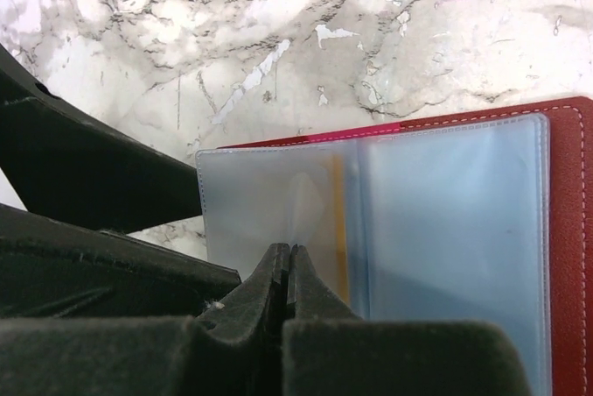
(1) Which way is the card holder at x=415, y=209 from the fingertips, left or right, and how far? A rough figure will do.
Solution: 5 cm to the right.
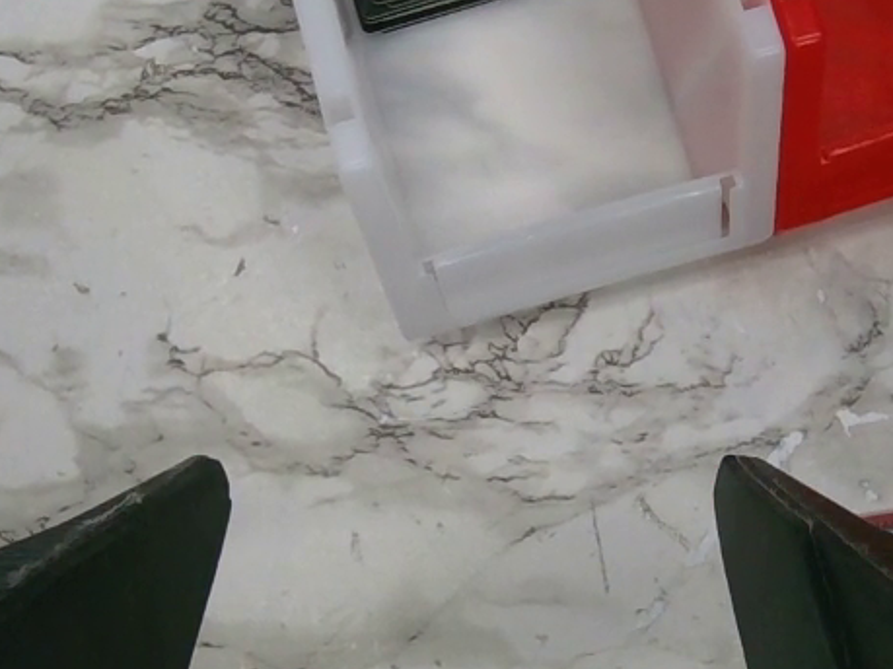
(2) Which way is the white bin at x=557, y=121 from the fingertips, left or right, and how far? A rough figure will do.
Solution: 2 cm to the right.
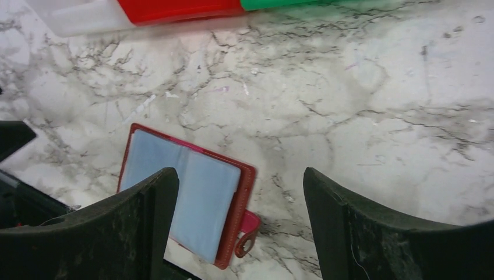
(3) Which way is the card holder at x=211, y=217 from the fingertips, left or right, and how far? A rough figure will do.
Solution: 3 cm to the left.
